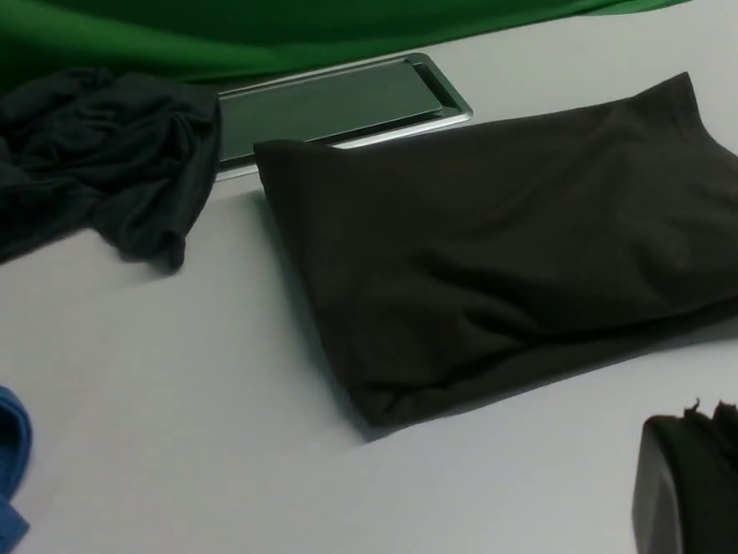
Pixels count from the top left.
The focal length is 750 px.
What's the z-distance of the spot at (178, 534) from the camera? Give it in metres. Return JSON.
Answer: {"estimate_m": 0.396}
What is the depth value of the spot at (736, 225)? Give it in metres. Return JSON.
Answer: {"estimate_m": 0.473}
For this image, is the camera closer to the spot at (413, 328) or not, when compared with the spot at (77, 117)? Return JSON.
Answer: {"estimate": true}
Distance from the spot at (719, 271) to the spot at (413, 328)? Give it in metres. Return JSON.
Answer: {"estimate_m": 0.192}
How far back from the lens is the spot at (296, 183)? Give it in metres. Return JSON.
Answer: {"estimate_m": 0.522}
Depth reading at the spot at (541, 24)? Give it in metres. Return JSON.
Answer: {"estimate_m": 0.773}
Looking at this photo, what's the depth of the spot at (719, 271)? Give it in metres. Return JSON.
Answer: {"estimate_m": 0.450}
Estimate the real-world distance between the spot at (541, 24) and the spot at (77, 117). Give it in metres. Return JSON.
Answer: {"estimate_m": 0.460}
